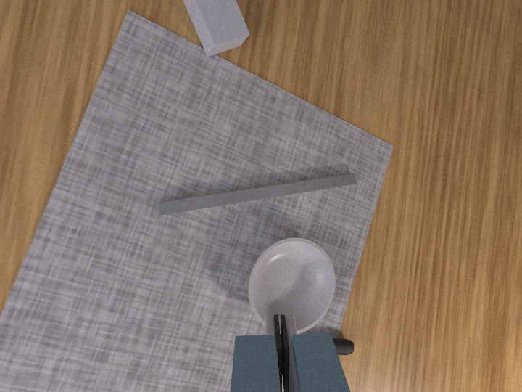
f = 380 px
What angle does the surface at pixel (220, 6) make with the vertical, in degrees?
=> 90
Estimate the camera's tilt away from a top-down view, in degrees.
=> 21
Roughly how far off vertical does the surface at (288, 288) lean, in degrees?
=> 90
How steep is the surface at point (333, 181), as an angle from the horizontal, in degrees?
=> 0
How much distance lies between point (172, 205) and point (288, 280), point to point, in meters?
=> 0.124
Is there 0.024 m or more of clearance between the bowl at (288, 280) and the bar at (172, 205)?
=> yes
